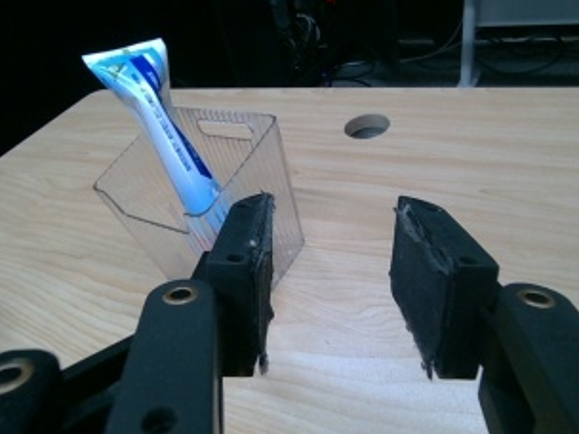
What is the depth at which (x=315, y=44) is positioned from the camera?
5.922 feet

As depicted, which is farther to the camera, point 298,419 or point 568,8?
point 568,8

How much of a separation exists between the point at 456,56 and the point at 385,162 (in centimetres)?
168.2

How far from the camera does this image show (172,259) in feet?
1.02

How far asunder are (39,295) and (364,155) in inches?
13.13

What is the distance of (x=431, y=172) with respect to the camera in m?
0.37

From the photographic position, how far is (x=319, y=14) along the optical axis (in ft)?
5.87

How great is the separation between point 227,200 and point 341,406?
13.9 cm

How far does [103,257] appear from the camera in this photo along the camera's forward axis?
1.307 ft

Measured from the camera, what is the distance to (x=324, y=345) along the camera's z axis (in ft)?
0.90

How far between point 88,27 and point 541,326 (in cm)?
115.4

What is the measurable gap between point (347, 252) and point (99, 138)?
1.449 ft

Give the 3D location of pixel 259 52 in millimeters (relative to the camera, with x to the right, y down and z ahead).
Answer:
(-111, -625, 1567)

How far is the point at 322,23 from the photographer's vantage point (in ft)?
5.95

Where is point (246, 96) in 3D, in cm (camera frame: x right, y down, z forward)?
(-5.9, -16.8, 57.6)

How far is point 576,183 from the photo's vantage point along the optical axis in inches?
12.51

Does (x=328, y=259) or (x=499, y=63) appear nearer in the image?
(x=328, y=259)

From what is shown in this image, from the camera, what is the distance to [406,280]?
0.09 m

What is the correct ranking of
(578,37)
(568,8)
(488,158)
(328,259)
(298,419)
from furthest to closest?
1. (578,37)
2. (568,8)
3. (488,158)
4. (328,259)
5. (298,419)

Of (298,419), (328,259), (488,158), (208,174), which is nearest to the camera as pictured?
(298,419)

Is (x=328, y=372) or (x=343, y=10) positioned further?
(x=343, y=10)

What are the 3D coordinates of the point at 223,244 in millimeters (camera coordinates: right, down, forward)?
(-13, 5, 81)

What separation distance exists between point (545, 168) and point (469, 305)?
0.33 meters
